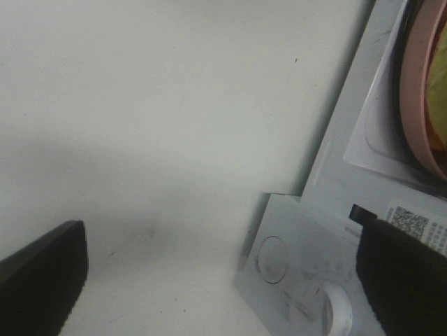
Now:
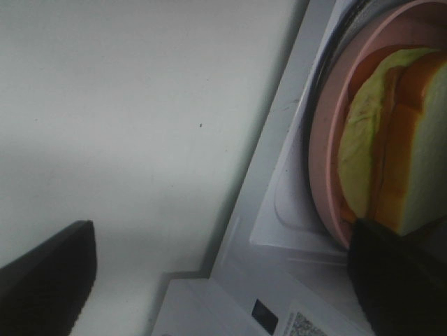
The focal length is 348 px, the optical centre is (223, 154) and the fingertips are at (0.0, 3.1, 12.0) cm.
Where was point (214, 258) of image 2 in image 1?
[304, 183]
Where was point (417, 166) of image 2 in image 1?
out of view
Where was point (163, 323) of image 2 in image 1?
[266, 228]
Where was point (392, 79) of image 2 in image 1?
out of view
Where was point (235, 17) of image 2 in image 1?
out of view
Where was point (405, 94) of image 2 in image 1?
out of view
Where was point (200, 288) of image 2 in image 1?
[296, 202]
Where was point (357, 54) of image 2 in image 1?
out of view
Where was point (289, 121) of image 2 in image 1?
[380, 51]
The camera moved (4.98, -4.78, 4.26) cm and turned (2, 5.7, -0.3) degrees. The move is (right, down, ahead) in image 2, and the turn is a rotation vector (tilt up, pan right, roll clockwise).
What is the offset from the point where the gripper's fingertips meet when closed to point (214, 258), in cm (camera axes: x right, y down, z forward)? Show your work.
In image 1: (304, 183)
Lens distortion: small
Without the rotation = (304, 183) rotated by (-2, -5.7, 0.3) degrees = (268, 195)
Parallax in y = 195 − 258 = -63 px
Pixels from centre = 195 − 154 = 41 px
Depth = (focal length × move down − pixels from centre × move ahead) ÷ parallax = (348 × (-4.78) − 41 × 4.26) ÷ (-63) = (-1663.44 − 174.66) ÷ (-63) = -1838.1 ÷ (-63) = 29.2 cm
Right of the camera = (x − centre x) × depth ÷ focal length = (214 − 223) × 29.2 ÷ 348 = -0.8 cm
Down from the camera = (y − centre y) × depth ÷ focal length = (258 − 154) × 29.2 ÷ 348 = 8.7 cm
Offset = (right, down, depth) − fingertips = (-0.8, 8.7, 29.2) − (0.0, 3.1, 12.0) = (-0.8, 5.6, 17.2) cm
Between the fingers? no
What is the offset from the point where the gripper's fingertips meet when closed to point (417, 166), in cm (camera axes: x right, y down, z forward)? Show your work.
In image 1: out of view, so can't triangulate
Depth by eye ≈ 25.0 cm
Right of the camera ≈ 13.7 cm
Down from the camera ≈ 0.8 cm
Offset = (right, down, depth) − fingertips = (13.7, 0.8, 25.0) − (0.0, 3.1, 12.0) = (13.7, -2.3, 13.0) cm
Between the fingers? no
